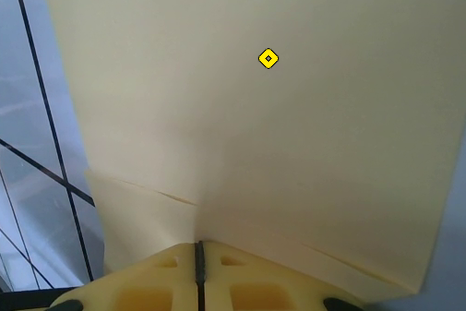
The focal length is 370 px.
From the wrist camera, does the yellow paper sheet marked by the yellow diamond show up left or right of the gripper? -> right
